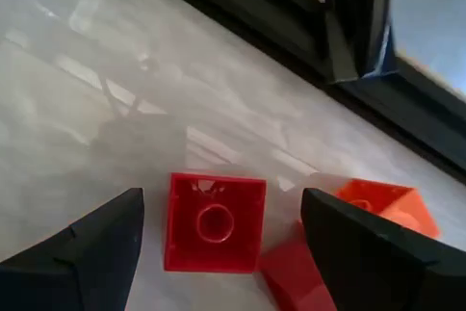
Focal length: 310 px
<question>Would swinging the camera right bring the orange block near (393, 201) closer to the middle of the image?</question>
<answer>yes</answer>
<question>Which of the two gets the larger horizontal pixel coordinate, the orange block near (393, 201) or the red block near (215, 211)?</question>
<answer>the orange block</answer>
